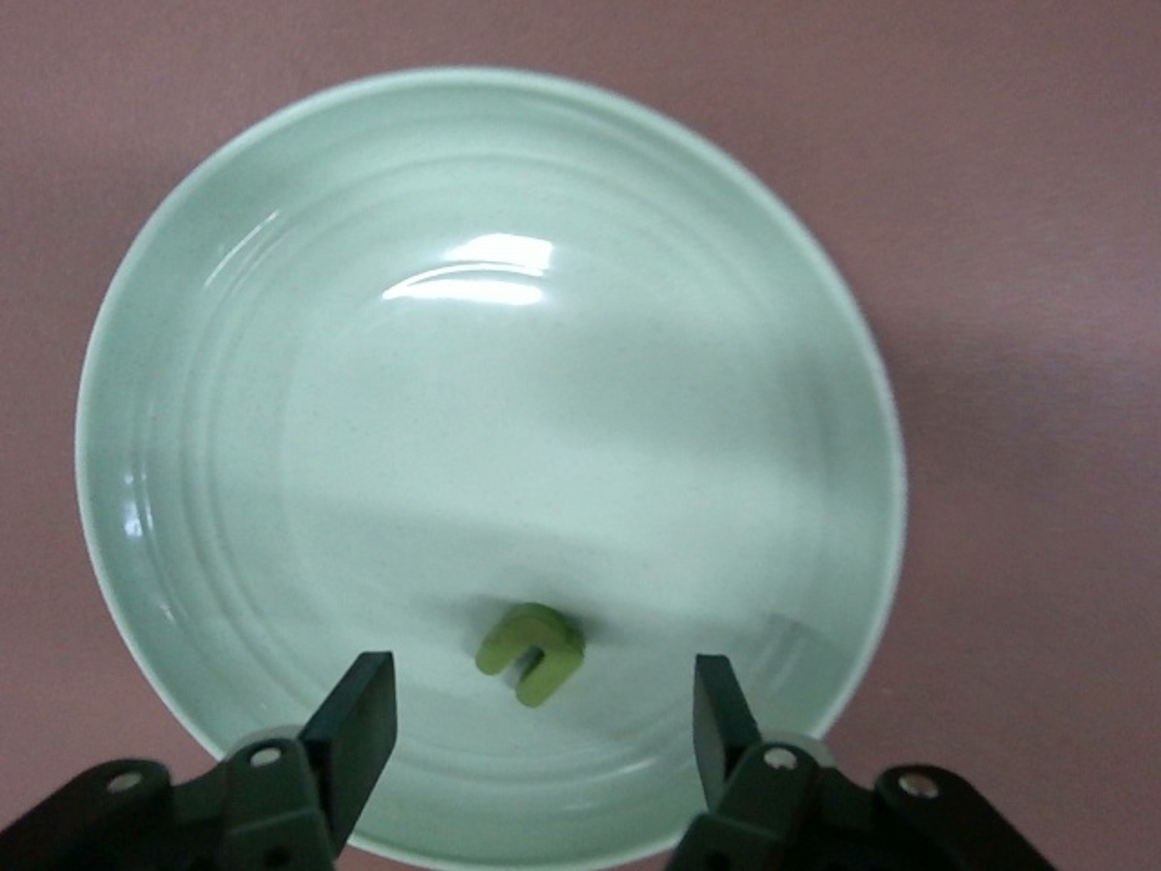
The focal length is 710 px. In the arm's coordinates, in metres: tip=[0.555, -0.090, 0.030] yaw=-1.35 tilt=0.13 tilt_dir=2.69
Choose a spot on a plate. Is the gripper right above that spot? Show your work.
Plate: at (468, 345)
Where the gripper would land: (555, 657)
Offset right in the picture ~ -0.020 m
Offset up in the picture ~ 0.082 m
Picture right, in the arm's axes = (cos(yaw), sin(yaw)) = (cos(-1.35), sin(-1.35)) = (0.219, -0.976)
Picture up, in the arm's axes = (-sin(yaw), cos(yaw)) = (0.976, 0.219)
Move = offset right * picture right + offset up * picture up = -0.020 * (0.219, -0.976) + 0.082 * (0.976, 0.219) = (0.076, 0.037) m
Target = tip + move = (0.555, -0.090) + (0.076, 0.037) = (0.631, -0.053) m
Distance to move = sqrt(0.076**2 + 0.037**2) = 0.085 m
Lined up (within 0.02 m)? 0.085 >= 0.02, so no
